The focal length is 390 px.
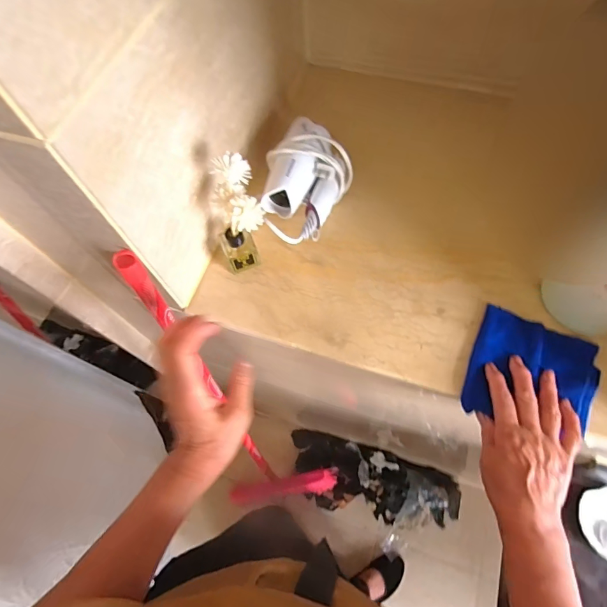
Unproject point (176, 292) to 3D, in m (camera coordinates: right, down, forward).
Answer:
(-0.156, -0.014, 0.478)

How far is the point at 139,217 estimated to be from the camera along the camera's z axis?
0.371m

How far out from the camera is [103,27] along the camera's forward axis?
0.901 feet

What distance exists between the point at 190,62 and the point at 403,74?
1.328 ft

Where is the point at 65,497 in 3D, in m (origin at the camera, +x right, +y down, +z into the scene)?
(-0.419, 0.341, 0.685)

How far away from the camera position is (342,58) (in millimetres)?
636

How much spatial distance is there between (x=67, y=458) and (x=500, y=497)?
692mm

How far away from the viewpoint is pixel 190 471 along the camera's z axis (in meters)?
0.344

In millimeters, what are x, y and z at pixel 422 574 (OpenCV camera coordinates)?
(311, 710, 1019)

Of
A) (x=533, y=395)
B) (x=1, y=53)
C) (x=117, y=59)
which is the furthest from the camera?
(x=533, y=395)

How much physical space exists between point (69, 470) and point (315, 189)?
64.9cm

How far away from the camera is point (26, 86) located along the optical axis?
23.6 centimetres

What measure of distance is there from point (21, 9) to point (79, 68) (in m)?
0.046

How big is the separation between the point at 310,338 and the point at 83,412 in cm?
50.4

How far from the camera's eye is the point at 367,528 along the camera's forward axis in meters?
1.069

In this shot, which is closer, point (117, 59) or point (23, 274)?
point (117, 59)

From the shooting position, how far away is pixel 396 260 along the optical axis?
1.705 ft

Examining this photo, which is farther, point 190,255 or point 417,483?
point 417,483

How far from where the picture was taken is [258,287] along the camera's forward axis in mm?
514

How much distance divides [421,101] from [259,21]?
29.3cm

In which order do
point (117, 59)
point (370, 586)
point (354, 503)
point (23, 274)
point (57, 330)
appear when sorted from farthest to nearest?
point (57, 330) > point (354, 503) > point (370, 586) > point (23, 274) > point (117, 59)

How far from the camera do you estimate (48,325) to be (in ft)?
4.340

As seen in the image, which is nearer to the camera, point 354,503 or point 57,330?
point 354,503
